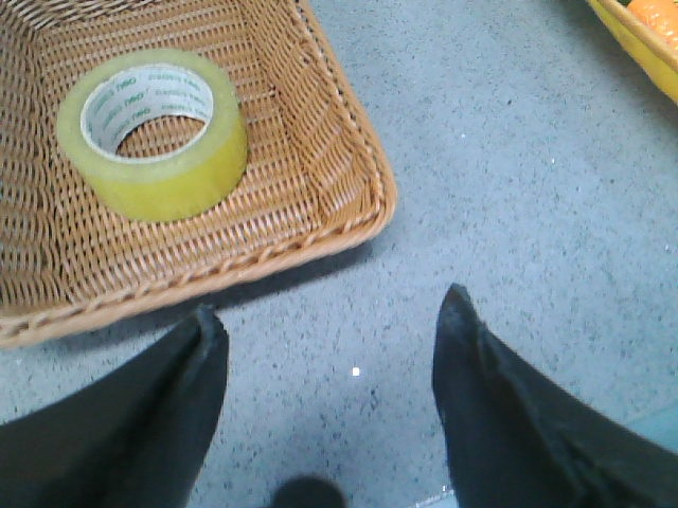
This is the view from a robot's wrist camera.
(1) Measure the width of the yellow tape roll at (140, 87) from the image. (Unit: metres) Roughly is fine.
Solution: About 0.10 metres.
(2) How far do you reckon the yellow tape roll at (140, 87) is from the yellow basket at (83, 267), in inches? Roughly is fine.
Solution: About 5 inches.
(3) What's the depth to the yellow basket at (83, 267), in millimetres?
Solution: About 332 millimetres.
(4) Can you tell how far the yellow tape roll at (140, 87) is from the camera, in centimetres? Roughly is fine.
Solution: About 35 centimetres.
